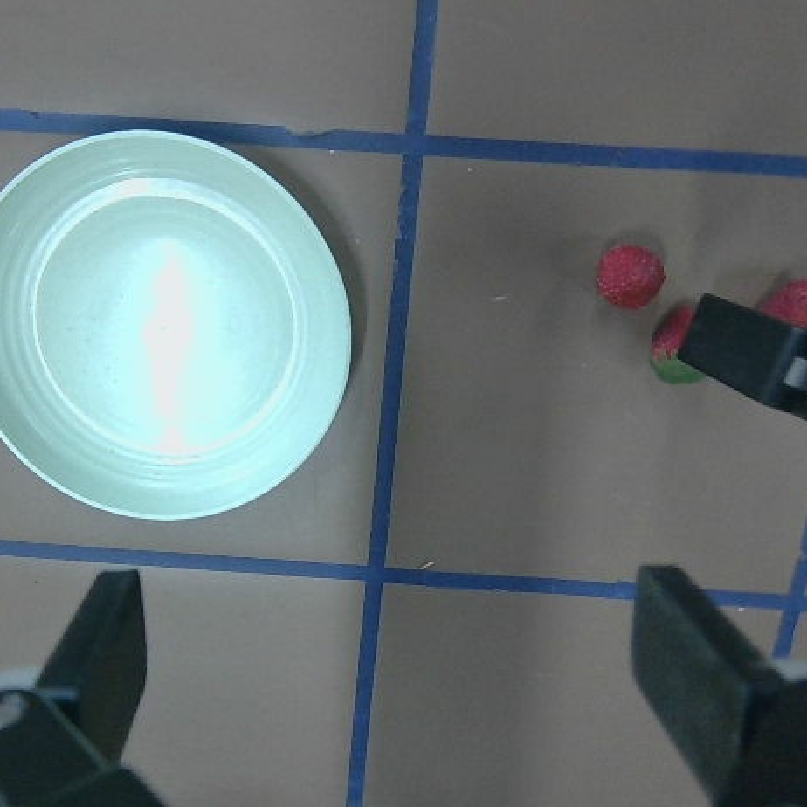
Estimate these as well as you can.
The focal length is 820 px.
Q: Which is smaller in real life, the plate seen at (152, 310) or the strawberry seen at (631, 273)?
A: The strawberry.
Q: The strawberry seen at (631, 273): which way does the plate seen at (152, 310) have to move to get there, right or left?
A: Right.
